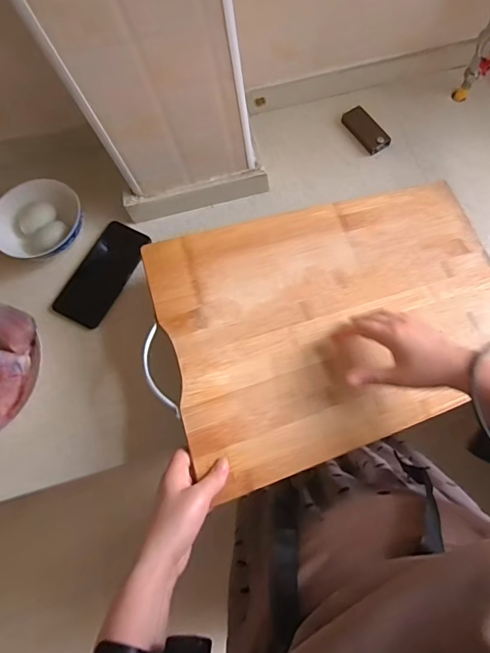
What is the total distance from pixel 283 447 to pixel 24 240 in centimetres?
48.5

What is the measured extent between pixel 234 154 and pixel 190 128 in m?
0.091

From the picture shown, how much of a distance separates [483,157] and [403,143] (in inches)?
5.64

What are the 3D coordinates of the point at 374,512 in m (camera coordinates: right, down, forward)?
(0.128, 0.177, 0.438)

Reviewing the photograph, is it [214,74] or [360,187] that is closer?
[214,74]

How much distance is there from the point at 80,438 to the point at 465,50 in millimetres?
893

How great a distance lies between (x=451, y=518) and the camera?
0.431 metres

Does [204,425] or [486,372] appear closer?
[486,372]

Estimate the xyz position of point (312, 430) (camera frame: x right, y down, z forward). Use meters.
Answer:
(0.083, 0.120, 0.530)

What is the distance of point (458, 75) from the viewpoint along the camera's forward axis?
701 millimetres

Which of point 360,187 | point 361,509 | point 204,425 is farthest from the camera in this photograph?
point 360,187

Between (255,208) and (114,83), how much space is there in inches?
11.86

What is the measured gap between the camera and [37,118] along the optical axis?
0.707m

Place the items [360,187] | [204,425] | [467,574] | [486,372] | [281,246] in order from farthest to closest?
[360,187] → [281,246] → [204,425] → [486,372] → [467,574]

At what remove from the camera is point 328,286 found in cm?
58.4

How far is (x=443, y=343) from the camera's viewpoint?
45.5cm

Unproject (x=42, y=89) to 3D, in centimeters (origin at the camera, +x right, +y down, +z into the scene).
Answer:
(-31.6, -37.5, 66.9)

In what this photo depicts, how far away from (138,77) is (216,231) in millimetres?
211

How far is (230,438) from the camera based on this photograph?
517 millimetres

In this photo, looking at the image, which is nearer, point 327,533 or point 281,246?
point 327,533

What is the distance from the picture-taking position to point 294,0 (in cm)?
59.0

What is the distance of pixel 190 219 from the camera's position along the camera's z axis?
0.715 m

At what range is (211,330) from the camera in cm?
55.1
